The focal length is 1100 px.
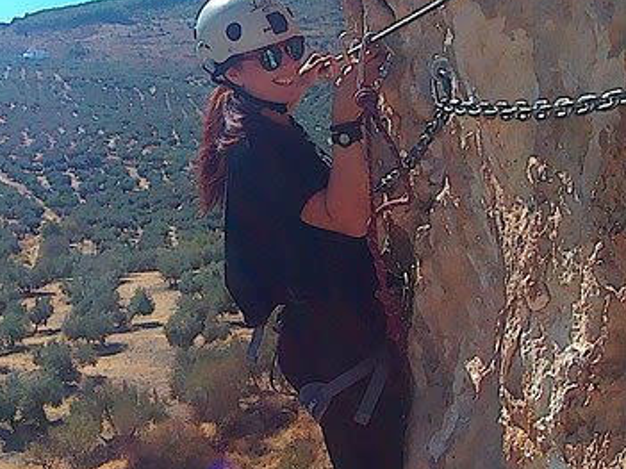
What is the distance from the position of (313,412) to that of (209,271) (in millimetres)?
21315

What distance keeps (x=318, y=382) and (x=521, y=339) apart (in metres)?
0.81

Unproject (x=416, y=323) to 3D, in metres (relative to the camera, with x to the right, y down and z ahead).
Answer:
(0.33, 0.28, 3.46)

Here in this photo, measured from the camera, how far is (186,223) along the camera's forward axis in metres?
32.6

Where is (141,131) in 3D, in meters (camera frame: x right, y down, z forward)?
(-7.23, -4.38, 48.31)

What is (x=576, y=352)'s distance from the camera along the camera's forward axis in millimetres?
2529

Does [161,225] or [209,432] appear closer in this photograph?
[209,432]

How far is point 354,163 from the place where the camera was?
10.1 feet

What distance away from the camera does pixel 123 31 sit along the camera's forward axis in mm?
81815

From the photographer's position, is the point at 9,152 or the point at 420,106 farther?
the point at 9,152

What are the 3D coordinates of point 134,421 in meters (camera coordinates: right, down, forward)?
(-2.52, 2.67, 15.91)

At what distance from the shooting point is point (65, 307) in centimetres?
2524

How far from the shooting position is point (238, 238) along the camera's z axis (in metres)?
3.30

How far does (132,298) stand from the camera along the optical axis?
79.9 feet

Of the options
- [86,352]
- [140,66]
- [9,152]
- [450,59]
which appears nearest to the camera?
[450,59]

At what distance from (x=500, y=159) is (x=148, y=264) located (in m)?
25.9

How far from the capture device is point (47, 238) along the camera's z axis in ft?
104

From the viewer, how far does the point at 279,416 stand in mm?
15976

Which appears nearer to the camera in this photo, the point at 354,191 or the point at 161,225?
the point at 354,191

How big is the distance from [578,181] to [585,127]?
0.41 ft

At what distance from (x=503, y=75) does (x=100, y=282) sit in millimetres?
23318

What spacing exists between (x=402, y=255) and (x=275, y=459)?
1143 cm

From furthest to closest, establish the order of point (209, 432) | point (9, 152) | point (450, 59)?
point (9, 152), point (209, 432), point (450, 59)
